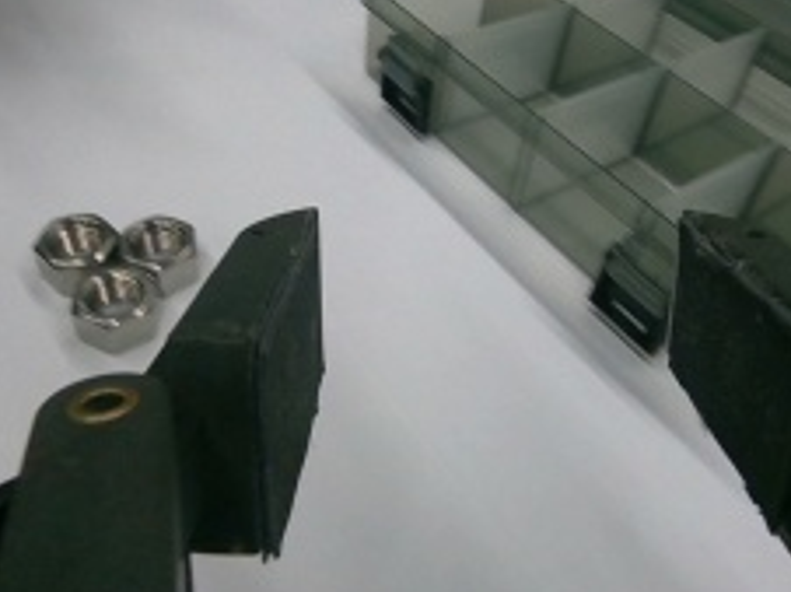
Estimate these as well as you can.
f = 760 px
**Jaw opening for the hex nut at (x=75, y=246) (meters)? Format: JSON**
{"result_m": 0.022}

